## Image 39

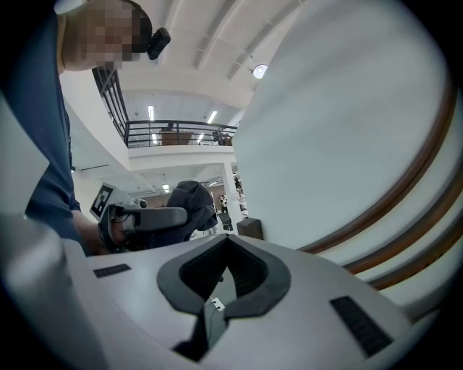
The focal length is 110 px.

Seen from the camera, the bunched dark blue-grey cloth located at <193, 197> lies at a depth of 0.17 metres.
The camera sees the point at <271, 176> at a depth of 0.74 metres.
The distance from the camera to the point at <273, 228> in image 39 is 0.77 metres.
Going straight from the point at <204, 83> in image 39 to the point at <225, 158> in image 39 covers 3.29 metres.
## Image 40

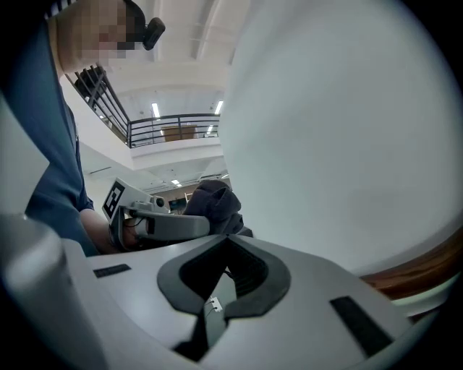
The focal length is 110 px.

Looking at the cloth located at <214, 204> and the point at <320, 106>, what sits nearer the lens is the cloth located at <214, 204>.
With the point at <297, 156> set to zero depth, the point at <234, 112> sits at 0.24 metres.
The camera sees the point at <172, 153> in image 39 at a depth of 2.29 metres.
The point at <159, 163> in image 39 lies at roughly 2.17 metres from the camera.
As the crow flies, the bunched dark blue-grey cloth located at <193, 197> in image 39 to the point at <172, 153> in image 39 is 2.59 metres.
